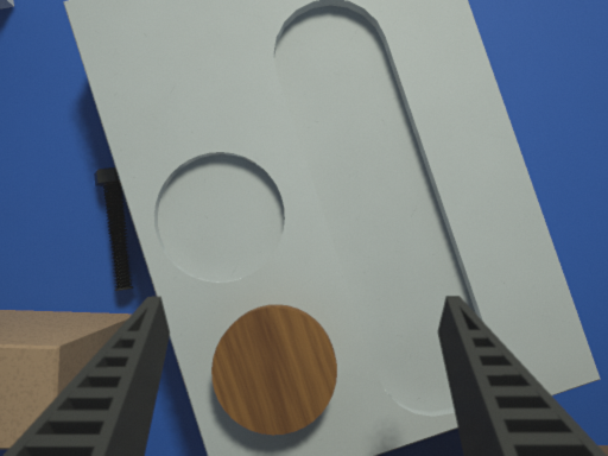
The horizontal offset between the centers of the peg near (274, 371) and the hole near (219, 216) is 2.2 inches.
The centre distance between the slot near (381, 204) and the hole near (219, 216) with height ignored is 2.3 inches.
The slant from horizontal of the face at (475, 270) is 0°.
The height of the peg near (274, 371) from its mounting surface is 0.4 inches.
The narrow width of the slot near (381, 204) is 1.6 inches.
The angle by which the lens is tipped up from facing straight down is 2°.
